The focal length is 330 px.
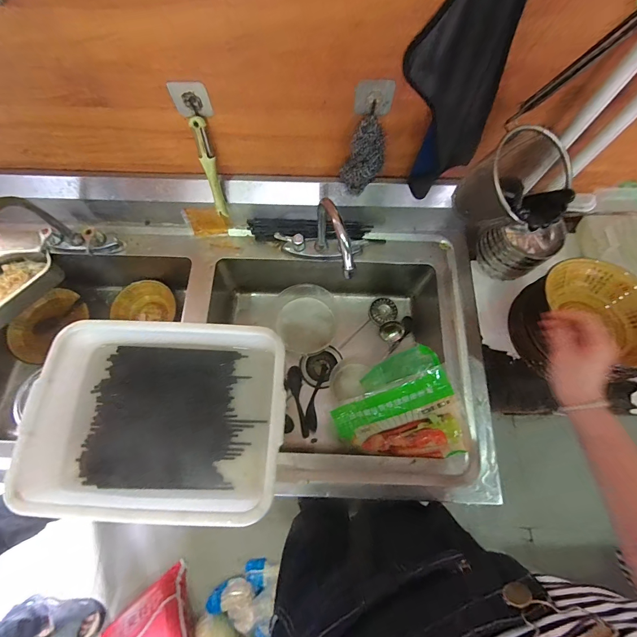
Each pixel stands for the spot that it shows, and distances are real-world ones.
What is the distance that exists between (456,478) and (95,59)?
0.87 m

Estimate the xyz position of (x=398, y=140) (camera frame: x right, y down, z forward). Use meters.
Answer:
(0.139, -0.310, 0.574)

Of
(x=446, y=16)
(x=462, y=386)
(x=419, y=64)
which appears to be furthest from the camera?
(x=462, y=386)

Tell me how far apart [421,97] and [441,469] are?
0.62 m

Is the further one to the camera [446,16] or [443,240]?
[443,240]

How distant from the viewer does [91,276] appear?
0.89m

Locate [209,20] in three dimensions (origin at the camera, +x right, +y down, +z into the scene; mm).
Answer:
(-141, -384, 423)

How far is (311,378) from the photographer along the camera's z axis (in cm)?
83.8

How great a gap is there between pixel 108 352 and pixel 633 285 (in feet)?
3.11

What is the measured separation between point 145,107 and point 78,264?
1.683 feet

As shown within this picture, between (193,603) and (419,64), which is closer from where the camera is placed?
(419,64)

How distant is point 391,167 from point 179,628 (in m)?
1.34

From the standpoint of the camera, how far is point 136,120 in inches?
21.70

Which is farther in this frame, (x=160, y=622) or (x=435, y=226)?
(x=160, y=622)

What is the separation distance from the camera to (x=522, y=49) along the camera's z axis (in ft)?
1.45

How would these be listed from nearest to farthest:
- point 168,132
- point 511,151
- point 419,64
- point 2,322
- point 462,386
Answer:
point 419,64
point 511,151
point 168,132
point 462,386
point 2,322

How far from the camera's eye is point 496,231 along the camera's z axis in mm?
610

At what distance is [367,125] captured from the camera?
524 millimetres

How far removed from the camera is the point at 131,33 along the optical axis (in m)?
0.43

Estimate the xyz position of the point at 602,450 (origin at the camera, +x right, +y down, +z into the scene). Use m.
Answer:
(0.333, 0.155, 0.393)

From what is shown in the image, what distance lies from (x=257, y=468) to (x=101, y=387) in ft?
1.09

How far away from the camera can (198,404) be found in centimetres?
62.1

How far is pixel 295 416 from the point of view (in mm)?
796
